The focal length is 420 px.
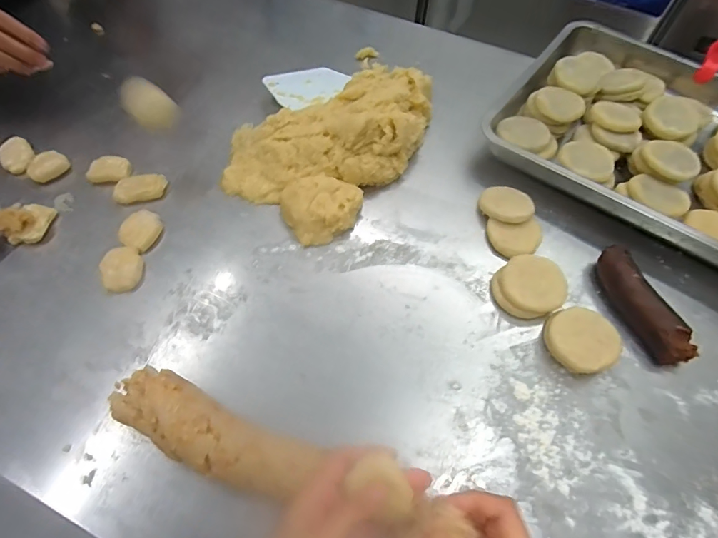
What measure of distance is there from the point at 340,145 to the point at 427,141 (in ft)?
0.492

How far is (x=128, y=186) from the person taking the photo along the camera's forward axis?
47.5 cm

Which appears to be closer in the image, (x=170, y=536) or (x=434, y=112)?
(x=170, y=536)

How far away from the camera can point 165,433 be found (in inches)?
12.66

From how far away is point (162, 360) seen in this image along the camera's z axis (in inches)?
15.09

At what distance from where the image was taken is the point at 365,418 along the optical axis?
36.9 centimetres

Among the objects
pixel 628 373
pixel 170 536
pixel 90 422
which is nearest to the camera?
pixel 170 536

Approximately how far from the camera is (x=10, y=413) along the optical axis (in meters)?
0.351

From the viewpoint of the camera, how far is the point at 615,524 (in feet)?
1.093

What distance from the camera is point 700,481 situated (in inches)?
13.96

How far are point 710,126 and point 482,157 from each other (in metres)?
0.336

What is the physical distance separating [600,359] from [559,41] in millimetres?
484

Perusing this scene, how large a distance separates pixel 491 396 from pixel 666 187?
328 millimetres

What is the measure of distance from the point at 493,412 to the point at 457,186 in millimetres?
280

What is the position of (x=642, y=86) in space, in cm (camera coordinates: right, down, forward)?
(39.8, -25.6, 58.6)

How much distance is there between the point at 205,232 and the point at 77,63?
0.392 metres

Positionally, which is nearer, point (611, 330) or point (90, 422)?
point (90, 422)

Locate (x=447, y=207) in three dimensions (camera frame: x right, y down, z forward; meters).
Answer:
(0.107, -0.075, 0.507)

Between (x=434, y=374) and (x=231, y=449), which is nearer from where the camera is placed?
(x=231, y=449)

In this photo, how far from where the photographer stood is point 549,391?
1.267 ft

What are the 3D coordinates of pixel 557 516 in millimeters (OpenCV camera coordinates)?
(159, 198, 335)

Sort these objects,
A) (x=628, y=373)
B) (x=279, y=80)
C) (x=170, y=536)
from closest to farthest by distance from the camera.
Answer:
1. (x=170, y=536)
2. (x=628, y=373)
3. (x=279, y=80)

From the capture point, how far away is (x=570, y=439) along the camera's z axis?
36.5 cm
